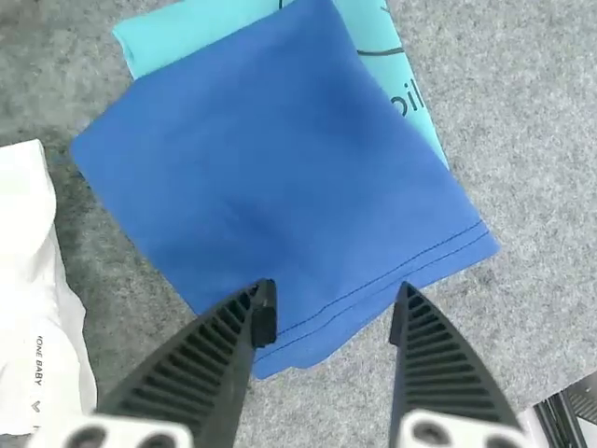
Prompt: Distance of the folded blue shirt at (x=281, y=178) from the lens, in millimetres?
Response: Approx. 207 millimetres.

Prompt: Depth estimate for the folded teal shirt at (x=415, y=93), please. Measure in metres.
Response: Approx. 0.253 metres.

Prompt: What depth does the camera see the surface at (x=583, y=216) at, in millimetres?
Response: Approx. 309 millimetres.

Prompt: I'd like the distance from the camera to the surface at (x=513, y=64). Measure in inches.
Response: Approx. 11.5 inches.

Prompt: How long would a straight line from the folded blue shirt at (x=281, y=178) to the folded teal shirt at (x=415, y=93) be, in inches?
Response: Approx. 4.2 inches.

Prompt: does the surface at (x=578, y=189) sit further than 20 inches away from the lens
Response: No.

